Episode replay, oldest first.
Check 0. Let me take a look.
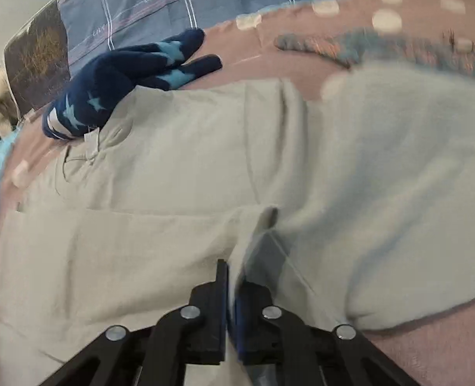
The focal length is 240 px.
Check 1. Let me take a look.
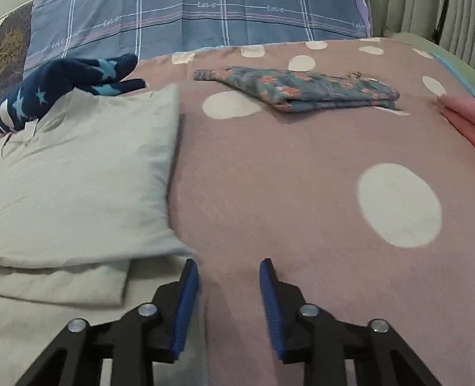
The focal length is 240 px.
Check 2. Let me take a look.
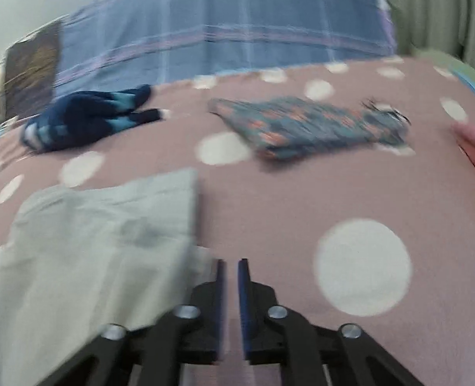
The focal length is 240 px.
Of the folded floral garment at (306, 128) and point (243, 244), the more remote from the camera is the folded floral garment at (306, 128).
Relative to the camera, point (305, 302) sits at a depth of 0.13 m.
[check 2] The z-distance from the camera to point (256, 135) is 0.22 m.
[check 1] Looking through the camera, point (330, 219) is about 0.14 m away.
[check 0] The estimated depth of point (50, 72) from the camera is 0.71 m.
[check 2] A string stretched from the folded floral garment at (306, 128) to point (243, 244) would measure 0.14 m.
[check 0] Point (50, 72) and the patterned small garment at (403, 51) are 1.19 m apart.
